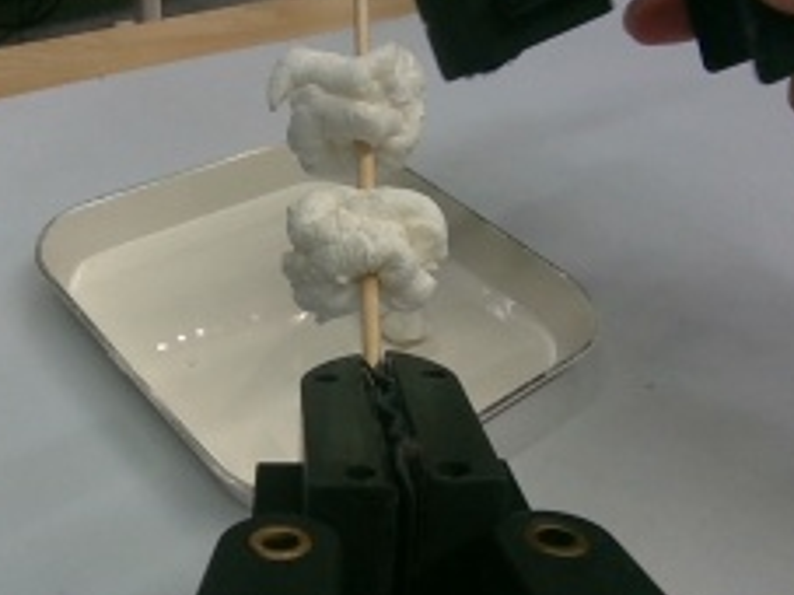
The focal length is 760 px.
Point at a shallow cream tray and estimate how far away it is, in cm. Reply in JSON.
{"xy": [159, 257], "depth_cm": 28.1}
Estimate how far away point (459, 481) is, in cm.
7.7
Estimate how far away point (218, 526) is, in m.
0.206
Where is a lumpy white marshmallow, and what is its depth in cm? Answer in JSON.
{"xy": [355, 96], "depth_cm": 10.1}
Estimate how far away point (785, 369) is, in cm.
27.5
